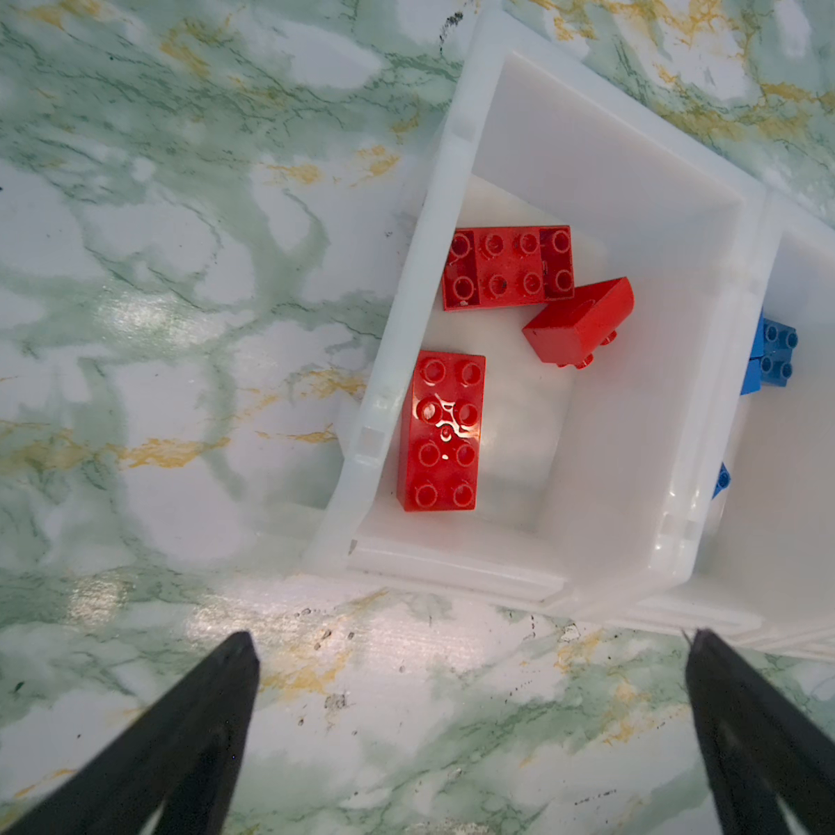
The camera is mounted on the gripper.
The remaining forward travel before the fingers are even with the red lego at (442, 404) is 11 cm.
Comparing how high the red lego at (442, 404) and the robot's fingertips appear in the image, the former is higher.
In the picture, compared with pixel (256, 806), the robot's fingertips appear higher.
